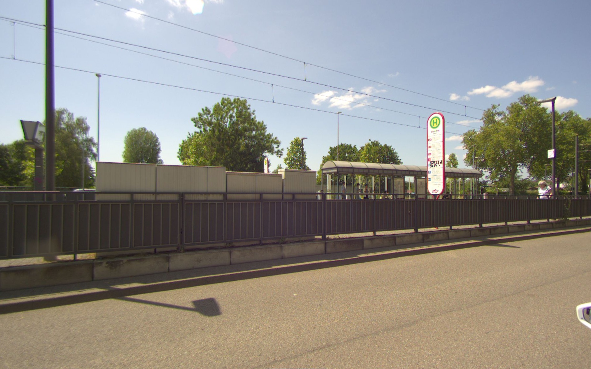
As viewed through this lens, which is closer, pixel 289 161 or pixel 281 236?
pixel 281 236

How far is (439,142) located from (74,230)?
8451 millimetres

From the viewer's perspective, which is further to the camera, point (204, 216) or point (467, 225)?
point (467, 225)

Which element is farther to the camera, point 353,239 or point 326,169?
point 326,169

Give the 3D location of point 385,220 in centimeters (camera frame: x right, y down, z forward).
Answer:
(211, 79, 730)

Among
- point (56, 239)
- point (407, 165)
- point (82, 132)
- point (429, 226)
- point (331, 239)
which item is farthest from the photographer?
point (82, 132)

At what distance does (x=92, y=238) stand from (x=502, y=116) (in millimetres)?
73831

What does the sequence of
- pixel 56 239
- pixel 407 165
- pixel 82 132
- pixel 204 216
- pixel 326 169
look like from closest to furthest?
pixel 56 239
pixel 204 216
pixel 326 169
pixel 407 165
pixel 82 132

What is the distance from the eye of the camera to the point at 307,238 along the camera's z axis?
6197 mm

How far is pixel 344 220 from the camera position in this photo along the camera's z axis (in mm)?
6719

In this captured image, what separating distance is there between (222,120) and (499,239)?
161 feet

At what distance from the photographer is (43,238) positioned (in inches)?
163

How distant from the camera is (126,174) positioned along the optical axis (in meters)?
4.69

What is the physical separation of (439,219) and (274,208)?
5.01 m

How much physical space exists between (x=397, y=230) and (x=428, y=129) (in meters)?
3.11

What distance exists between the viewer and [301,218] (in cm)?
614

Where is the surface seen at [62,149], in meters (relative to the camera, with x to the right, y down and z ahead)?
(-37.22, -5.63, 47.86)

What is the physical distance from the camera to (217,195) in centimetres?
537

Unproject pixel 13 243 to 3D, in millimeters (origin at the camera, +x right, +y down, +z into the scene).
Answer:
(-3754, 717, 3998)

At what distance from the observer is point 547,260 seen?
6.33 meters

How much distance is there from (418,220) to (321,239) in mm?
3062

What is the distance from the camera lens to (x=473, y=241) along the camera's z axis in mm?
7944

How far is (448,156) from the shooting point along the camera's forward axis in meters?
55.0
